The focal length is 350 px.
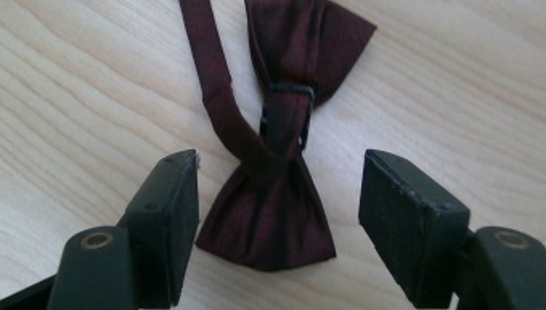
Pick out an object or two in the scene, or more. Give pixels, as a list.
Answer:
- bow tie (267, 214)

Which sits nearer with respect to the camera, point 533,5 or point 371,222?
point 371,222

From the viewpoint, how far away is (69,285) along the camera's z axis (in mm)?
53

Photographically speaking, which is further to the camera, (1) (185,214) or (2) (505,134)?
(2) (505,134)

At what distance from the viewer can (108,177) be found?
0.517 feet

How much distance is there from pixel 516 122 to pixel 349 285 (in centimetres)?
10.7

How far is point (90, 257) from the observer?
0.196ft

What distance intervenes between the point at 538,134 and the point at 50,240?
231 millimetres

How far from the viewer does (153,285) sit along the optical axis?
0.072m

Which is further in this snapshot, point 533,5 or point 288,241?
point 533,5

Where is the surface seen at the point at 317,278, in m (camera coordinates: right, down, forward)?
(0.020, 0.056, 0.158)

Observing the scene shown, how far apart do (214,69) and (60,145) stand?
3.18 inches

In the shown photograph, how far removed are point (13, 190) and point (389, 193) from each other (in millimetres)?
165

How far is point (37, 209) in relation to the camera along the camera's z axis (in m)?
0.155

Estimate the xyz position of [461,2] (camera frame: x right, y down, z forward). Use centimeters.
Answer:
(8.9, -7.2, 17.0)

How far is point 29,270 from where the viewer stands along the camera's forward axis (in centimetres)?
15.3

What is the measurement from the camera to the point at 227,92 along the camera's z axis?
0.500 feet

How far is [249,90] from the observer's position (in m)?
0.163
